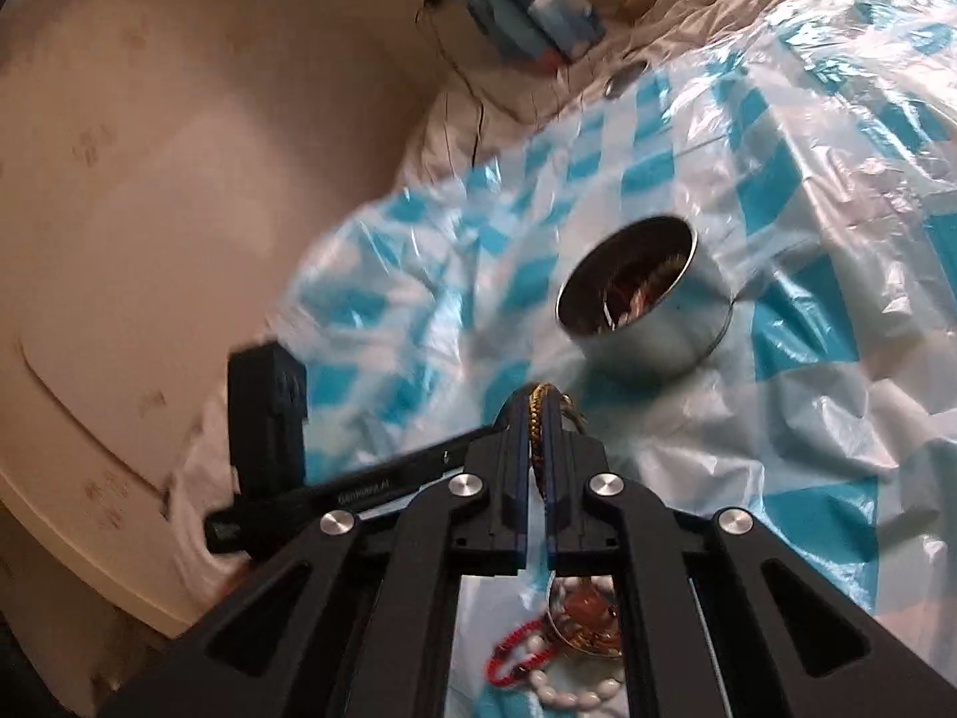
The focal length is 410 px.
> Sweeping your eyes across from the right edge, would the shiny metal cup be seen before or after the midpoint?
before
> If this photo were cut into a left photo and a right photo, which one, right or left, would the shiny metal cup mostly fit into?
right
